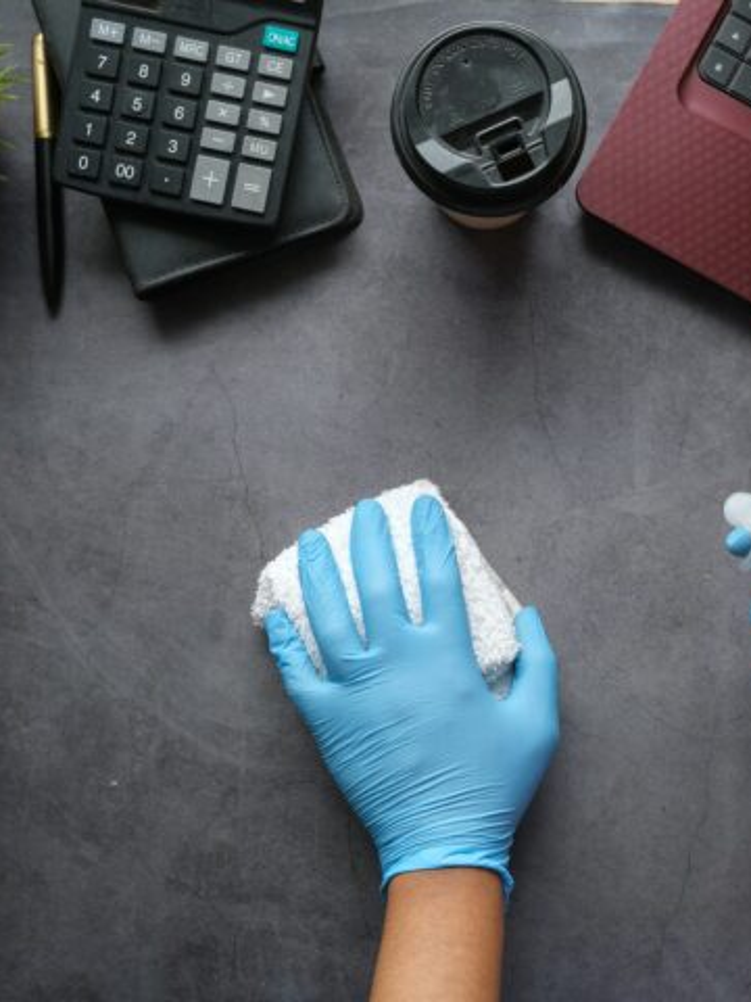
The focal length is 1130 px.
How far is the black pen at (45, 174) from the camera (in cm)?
83.5
